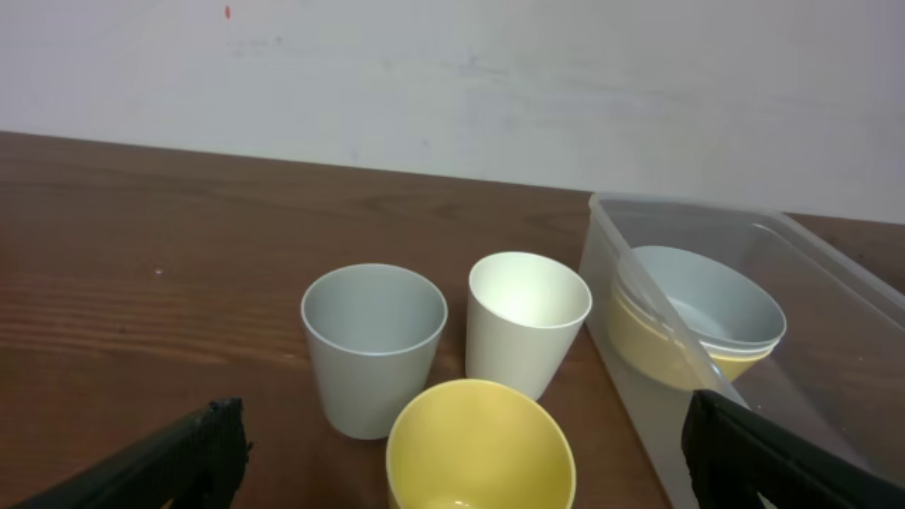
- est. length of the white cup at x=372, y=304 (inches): 4
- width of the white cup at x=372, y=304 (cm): 7
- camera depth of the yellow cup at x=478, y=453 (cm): 23
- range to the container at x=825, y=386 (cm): 34
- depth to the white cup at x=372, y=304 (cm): 29
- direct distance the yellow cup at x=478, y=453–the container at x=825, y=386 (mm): 292
